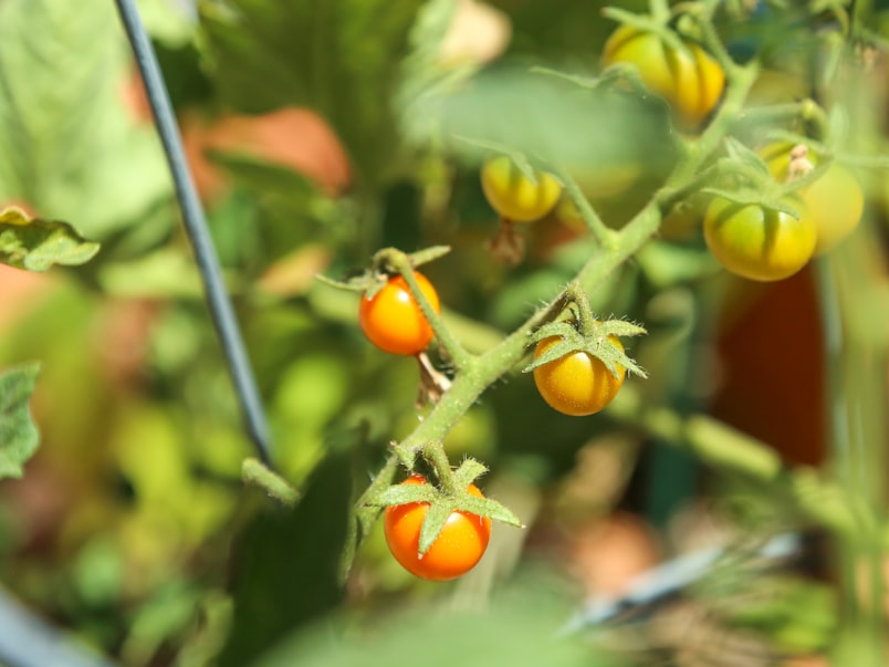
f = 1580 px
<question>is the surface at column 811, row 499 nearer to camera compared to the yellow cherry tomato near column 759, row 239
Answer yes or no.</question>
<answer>No.</answer>
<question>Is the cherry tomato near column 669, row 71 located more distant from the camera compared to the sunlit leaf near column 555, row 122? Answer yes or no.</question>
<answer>Yes.</answer>
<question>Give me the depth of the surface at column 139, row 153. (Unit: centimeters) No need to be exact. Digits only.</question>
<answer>32</answer>
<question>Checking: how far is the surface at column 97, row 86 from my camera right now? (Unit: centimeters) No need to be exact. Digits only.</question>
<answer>30</answer>
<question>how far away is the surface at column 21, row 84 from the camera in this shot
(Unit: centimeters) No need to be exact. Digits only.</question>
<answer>29</answer>
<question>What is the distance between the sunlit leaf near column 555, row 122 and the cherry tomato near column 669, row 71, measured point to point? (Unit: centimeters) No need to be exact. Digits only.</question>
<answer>4</answer>
